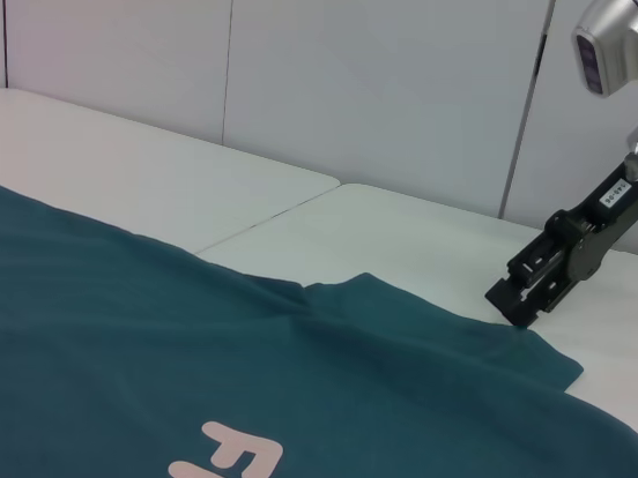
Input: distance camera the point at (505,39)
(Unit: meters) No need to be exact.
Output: Roughly 0.76 m.
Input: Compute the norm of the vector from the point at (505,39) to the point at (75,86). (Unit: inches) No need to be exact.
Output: ~25 in
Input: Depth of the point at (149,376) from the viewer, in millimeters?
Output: About 422 mm.
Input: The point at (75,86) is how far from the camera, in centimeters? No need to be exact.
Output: 104 cm from the camera.
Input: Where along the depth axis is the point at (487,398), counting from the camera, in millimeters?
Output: Roughly 436 mm.
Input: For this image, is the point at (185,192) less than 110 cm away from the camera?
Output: yes
